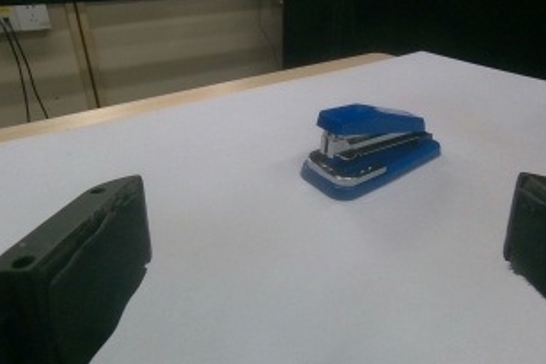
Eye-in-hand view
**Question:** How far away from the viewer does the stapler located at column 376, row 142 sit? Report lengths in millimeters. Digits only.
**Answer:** 323

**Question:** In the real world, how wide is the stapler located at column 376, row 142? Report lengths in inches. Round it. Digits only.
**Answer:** 3

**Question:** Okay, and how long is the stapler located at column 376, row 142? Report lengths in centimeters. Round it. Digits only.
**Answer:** 11

